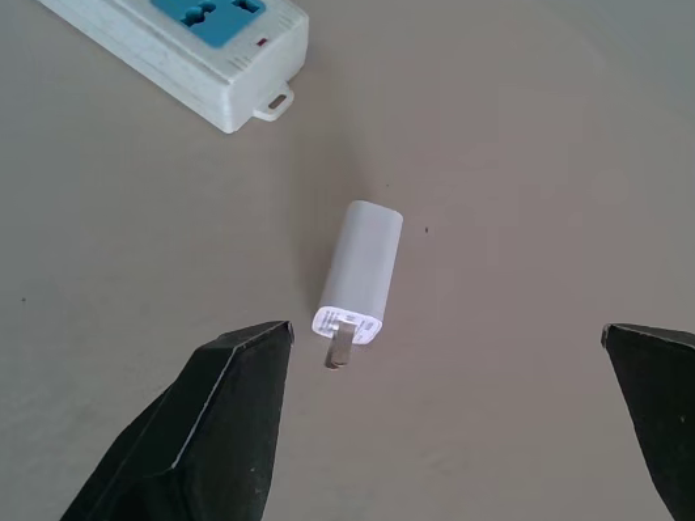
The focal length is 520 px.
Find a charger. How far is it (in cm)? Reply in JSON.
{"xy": [361, 272], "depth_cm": 19.5}
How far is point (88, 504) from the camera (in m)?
0.056
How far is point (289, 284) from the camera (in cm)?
22.3
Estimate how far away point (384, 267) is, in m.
0.200
